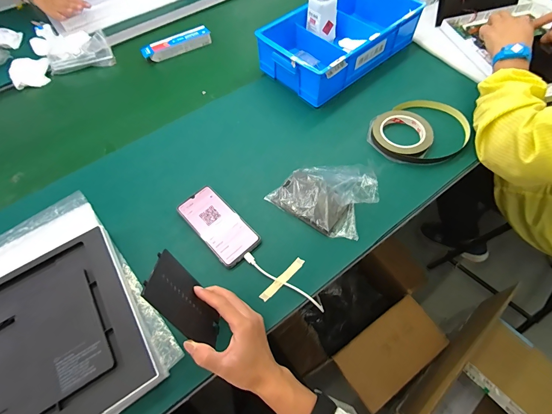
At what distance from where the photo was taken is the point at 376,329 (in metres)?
0.79

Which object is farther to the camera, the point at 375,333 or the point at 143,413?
the point at 375,333

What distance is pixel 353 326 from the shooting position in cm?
90.6

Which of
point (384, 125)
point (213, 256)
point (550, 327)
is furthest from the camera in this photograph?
point (550, 327)

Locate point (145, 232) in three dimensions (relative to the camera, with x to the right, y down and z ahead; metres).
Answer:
(-0.222, 0.043, 0.498)

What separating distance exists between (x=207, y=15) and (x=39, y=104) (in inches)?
20.30

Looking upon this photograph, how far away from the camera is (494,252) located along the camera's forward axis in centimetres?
122.8

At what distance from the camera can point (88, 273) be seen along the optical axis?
0.43 metres

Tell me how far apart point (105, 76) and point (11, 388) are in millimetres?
684

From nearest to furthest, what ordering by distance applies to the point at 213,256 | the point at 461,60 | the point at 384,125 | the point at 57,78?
the point at 213,256 < the point at 384,125 < the point at 461,60 < the point at 57,78

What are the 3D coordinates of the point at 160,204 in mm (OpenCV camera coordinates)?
(-209, -5, 531)

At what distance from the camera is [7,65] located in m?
0.72

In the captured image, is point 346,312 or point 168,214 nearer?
point 168,214

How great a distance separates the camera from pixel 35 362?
1.234 ft

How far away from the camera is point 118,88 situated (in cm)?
71.1

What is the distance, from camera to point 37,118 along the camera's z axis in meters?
0.67

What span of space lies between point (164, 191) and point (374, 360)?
0.66m

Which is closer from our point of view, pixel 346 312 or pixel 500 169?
pixel 500 169

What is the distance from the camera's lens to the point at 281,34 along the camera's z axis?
2.203ft

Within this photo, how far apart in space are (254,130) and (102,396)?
0.49 meters

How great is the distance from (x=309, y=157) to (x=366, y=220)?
161 millimetres

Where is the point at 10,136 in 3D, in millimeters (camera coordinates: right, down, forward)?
(-588, -157, 647)

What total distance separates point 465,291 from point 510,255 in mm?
285
